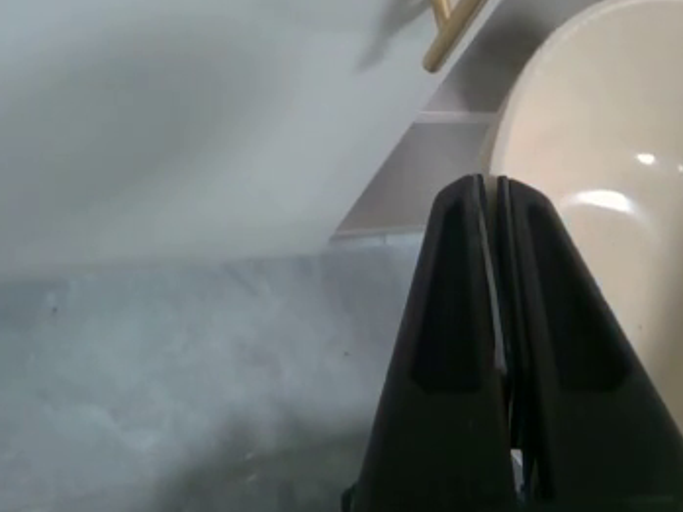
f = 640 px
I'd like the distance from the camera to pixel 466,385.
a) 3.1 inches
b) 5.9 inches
a
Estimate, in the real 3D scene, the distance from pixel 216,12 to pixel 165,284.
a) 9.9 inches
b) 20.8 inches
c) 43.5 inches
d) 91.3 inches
b
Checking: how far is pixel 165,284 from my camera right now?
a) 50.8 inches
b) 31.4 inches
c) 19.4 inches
b
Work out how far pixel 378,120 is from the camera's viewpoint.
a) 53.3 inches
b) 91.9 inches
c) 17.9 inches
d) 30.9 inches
c
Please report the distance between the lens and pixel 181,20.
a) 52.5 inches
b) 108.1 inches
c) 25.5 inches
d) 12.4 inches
d
